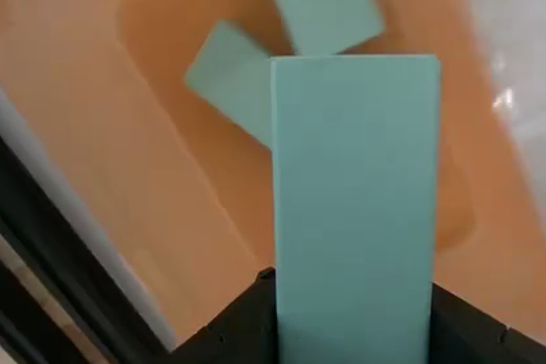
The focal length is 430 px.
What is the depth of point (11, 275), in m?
0.233
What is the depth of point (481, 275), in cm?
20.6
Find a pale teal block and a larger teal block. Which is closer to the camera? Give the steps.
Pale teal block: at (356, 101), depth ≈ 7.1 cm
Larger teal block: at (326, 3), depth ≈ 14.3 cm
Depths: 7.1 < 14.3
Closer: pale teal block
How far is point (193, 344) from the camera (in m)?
0.068
